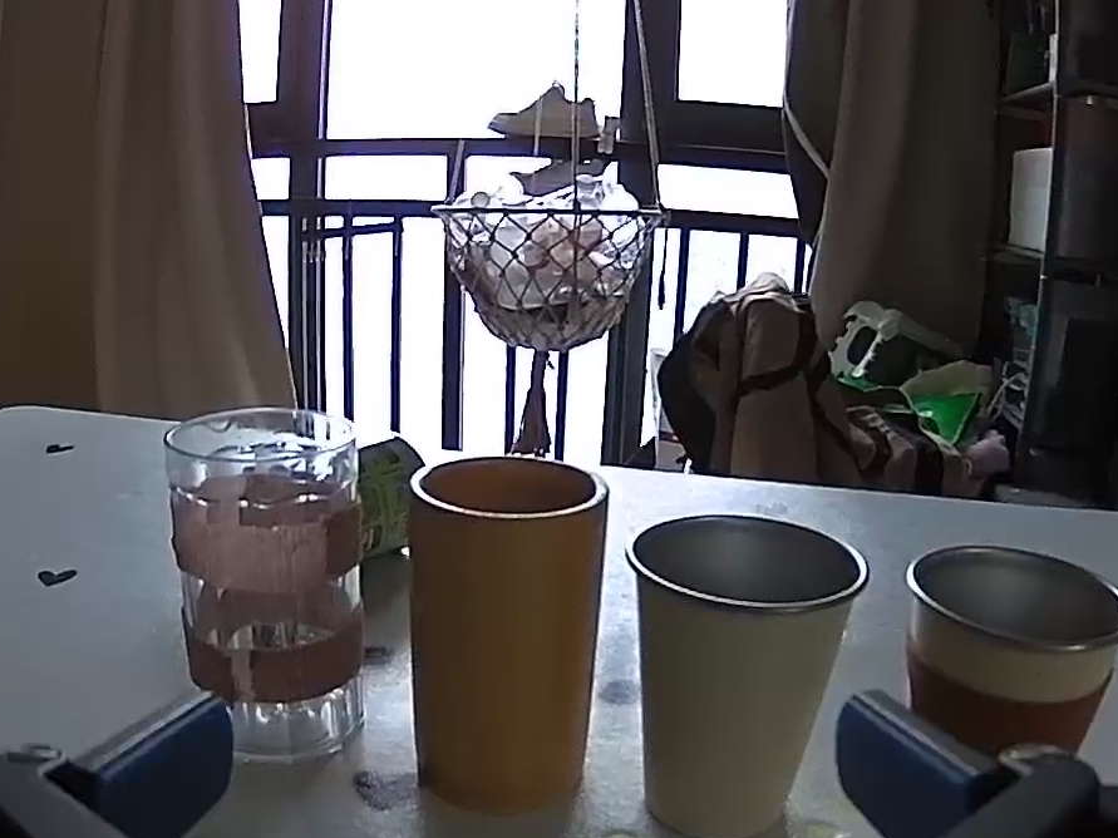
Is it wrong to say that the tan cup at pixel column 505, row 536 sits left of the white cup at pixel column 748, row 734 from the camera's point of view?
A: no B: yes
Answer:
A: no
If a detector's box slid from the tan cup at pixel column 505, row 536 onto the white cup at pixel column 748, row 734 by mistake, did it slide right or left?
A: left B: right
Answer:
B: right
Measuring distance in pixels from the image's bottom edge, which of the white cup at pixel column 748, row 734 or the tan cup at pixel column 505, row 536 is farther?
A: the tan cup B: the white cup
Answer:
A: the tan cup
